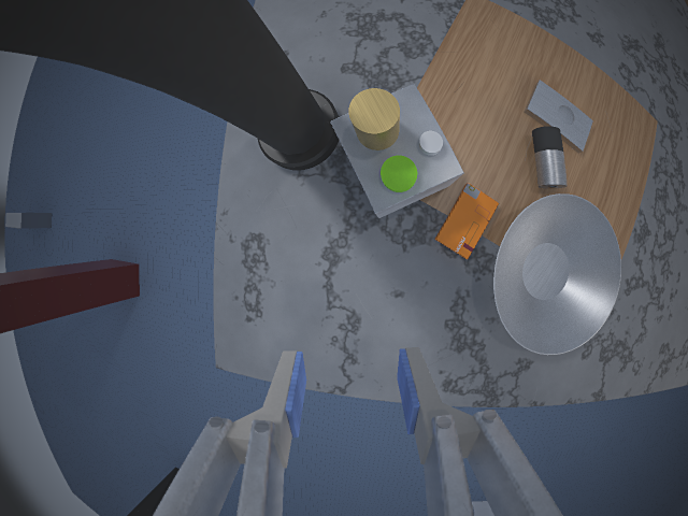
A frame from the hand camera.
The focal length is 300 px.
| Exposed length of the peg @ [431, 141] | 8 mm |
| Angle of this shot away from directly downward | 10° |
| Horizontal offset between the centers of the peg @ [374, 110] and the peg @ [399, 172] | 41 mm |
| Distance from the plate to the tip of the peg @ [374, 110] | 42 mm |
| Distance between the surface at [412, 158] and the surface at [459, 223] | 93 mm |
